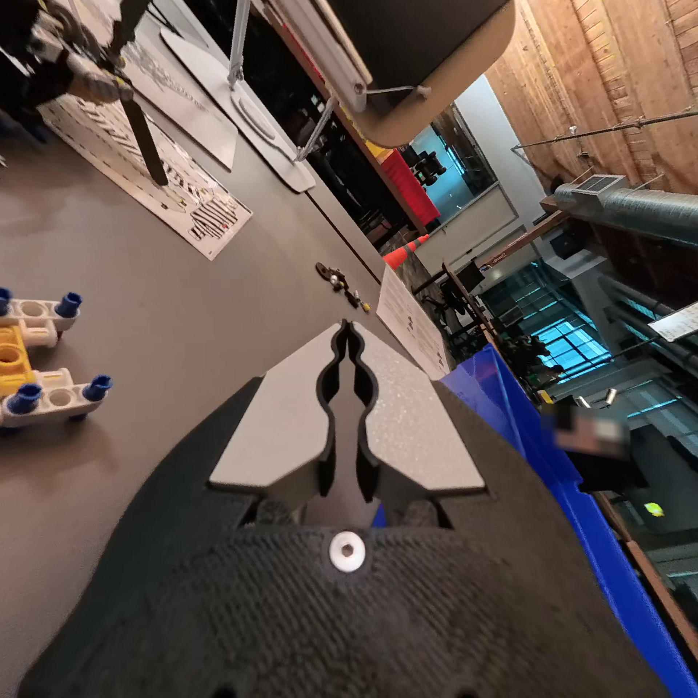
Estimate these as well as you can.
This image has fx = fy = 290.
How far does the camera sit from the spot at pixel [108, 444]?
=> Looks like 4.1 inches.
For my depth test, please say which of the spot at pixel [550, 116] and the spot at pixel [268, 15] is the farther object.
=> The spot at pixel [550, 116] is more distant.
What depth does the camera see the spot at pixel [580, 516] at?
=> The depth is 12.7 inches.
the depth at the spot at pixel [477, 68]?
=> Maybe 14.2 inches.
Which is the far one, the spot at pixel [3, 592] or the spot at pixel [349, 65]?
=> The spot at pixel [349, 65] is deeper.
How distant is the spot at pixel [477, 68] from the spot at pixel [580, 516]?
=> Looks like 21.2 inches.
